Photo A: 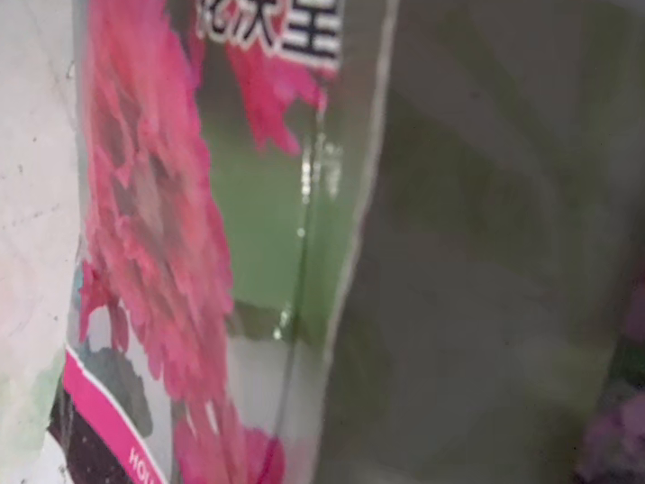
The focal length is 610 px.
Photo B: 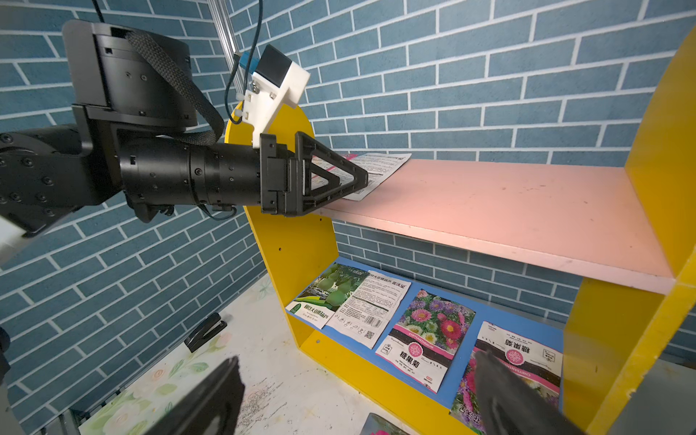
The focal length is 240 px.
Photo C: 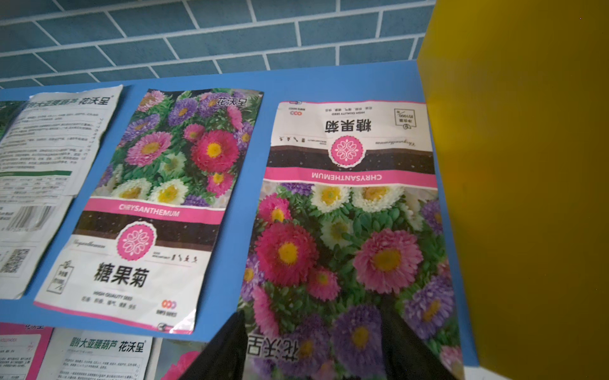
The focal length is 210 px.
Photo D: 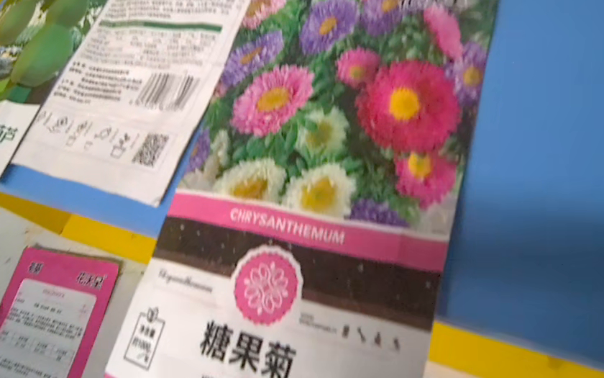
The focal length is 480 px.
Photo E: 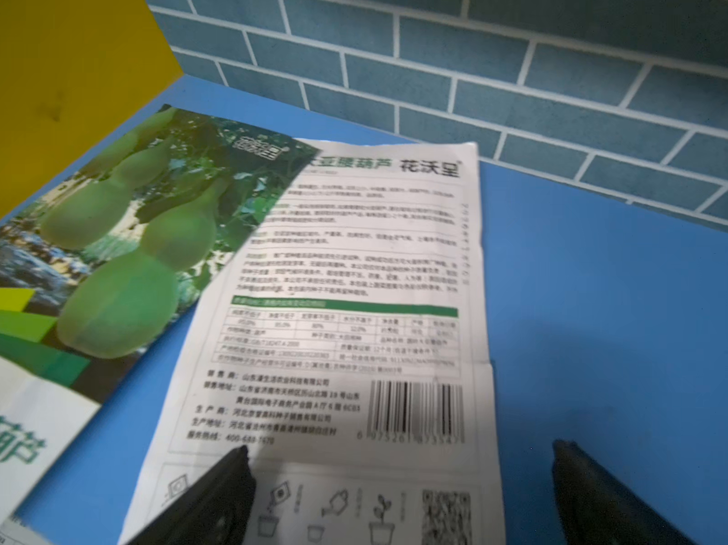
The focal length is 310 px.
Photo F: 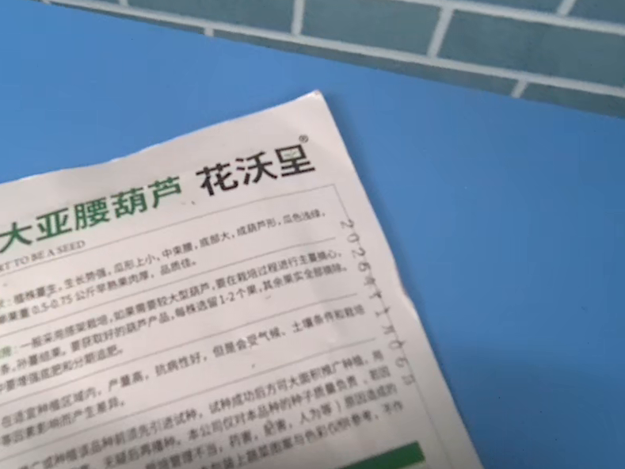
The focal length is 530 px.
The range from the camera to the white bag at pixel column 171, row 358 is 116 millimetres.
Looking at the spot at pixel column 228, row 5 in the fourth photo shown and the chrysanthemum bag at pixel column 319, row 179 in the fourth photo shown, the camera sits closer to the chrysanthemum bag at pixel column 319, row 179 in the fourth photo shown.
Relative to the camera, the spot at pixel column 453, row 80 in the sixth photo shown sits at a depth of 395 millimetres.
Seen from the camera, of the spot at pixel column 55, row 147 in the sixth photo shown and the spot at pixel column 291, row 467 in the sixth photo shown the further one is the spot at pixel column 55, row 147 in the sixth photo shown.
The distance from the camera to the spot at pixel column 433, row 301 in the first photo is 124 millimetres.
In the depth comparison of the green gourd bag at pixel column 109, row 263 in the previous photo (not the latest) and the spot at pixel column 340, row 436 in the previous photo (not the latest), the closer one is the spot at pixel column 340, row 436 in the previous photo (not the latest).
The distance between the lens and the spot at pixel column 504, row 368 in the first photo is 121 millimetres.
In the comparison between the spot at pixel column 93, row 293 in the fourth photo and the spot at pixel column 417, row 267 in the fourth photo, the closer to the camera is the spot at pixel column 417, row 267 in the fourth photo.
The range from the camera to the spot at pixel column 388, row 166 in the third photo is 146 millimetres.
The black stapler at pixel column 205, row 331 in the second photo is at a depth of 687 millimetres.
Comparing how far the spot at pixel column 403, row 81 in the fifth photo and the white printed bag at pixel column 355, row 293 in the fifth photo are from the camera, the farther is the spot at pixel column 403, row 81 in the fifth photo.
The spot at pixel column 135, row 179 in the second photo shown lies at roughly 199 millimetres from the camera.
